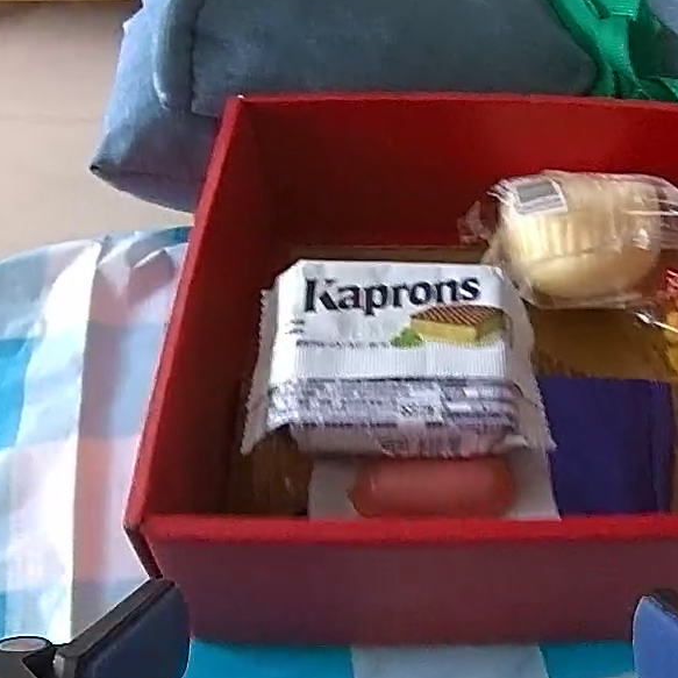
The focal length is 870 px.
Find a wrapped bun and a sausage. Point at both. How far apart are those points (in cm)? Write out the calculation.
Wrapped bun: at (583, 240), depth ≈ 28.4 cm
Sausage: at (434, 486), depth ≈ 23.8 cm
Gap across the image ≈ 9.3 cm
Depth gap = 28.4 - 23.8 = 4.6 cm
Distance = sqrt(gap across the image^2 + depth gap^2) = sqrt(9.3^2 + 4.6^2) = 10.4 cm
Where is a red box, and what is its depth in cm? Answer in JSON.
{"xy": [606, 577], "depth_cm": 21.7}
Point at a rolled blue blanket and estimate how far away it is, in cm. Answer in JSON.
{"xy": [420, 1], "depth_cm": 34.2}
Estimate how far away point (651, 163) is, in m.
0.327
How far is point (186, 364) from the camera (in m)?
0.238
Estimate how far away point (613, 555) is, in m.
0.208
